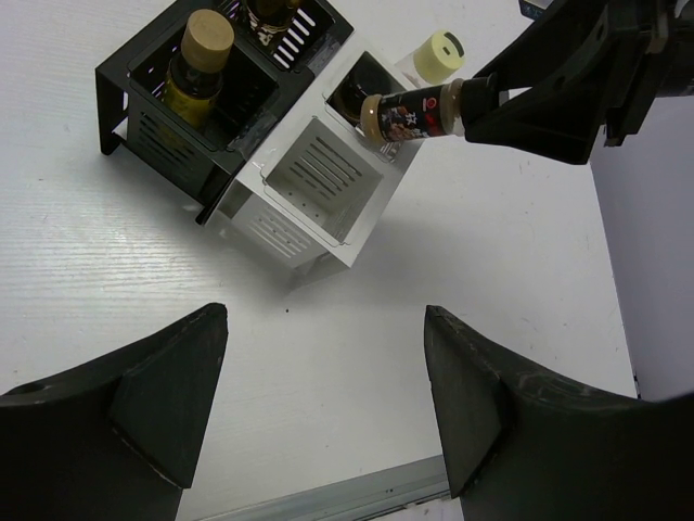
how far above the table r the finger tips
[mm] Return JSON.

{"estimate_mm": 272}

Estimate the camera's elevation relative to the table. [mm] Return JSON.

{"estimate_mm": 408}

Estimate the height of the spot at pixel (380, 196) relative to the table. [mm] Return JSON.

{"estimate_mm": 130}

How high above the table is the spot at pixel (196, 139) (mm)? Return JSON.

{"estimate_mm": 128}

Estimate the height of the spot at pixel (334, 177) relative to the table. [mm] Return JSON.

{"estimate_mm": 81}

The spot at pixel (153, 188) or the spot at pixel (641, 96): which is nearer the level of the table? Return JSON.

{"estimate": "spot at pixel (153, 188)"}

